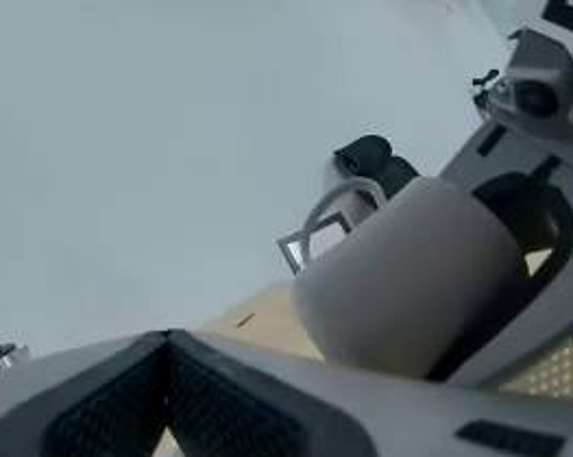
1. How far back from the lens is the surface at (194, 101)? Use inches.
37.1 inches
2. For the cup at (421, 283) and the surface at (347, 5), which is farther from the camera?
the surface at (347, 5)
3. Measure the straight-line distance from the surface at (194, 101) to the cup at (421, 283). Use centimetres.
95.9 centimetres
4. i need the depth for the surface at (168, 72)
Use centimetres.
89.3 centimetres
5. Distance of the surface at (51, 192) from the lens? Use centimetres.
63.7 centimetres
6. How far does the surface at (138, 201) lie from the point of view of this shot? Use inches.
31.0 inches
